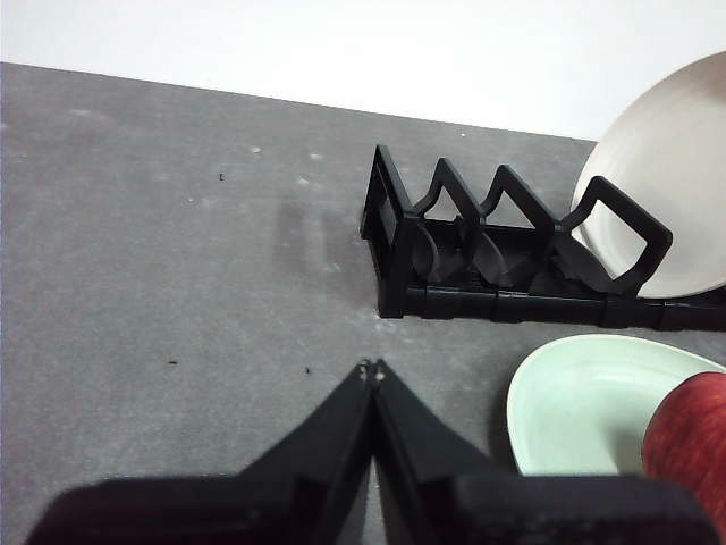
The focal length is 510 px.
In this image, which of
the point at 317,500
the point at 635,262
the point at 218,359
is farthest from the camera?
the point at 635,262

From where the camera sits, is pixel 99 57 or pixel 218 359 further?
pixel 99 57

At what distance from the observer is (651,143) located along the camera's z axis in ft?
1.45

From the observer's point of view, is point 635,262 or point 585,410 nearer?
point 585,410

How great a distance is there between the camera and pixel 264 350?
0.30 m

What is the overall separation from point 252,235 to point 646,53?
64.5 centimetres

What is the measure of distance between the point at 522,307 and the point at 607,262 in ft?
0.36

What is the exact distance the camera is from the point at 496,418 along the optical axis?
0.29 metres

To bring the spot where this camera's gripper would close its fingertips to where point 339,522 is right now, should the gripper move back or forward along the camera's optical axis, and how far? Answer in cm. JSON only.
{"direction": "back", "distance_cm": 4.7}

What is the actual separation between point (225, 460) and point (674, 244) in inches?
13.84

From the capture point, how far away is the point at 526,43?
0.71 m

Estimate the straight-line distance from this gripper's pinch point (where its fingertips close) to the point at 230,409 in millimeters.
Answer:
156

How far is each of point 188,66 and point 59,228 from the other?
39.3 cm

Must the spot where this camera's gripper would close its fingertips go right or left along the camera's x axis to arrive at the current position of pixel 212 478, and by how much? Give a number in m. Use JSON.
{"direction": "left", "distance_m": 0.018}

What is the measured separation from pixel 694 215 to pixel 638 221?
48mm

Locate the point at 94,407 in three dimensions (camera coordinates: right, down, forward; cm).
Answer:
(-13.5, 6.5, 25.2)

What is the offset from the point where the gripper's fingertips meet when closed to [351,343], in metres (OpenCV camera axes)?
(-0.013, 0.017, 0.188)

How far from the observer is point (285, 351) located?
1.002ft

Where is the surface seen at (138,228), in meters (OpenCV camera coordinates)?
(-0.174, -0.033, 0.388)

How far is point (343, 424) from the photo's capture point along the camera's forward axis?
0.311 feet

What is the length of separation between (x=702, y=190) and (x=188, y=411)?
393mm

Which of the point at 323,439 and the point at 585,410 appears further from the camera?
the point at 585,410

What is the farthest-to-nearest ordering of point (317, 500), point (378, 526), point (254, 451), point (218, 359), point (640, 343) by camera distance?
point (640, 343) > point (218, 359) > point (254, 451) > point (378, 526) > point (317, 500)

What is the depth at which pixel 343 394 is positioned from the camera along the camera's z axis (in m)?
0.11

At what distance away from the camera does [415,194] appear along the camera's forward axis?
528 millimetres

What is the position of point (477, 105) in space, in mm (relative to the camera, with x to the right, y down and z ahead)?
(154, -245, 753)

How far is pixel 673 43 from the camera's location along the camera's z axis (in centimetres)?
72.6
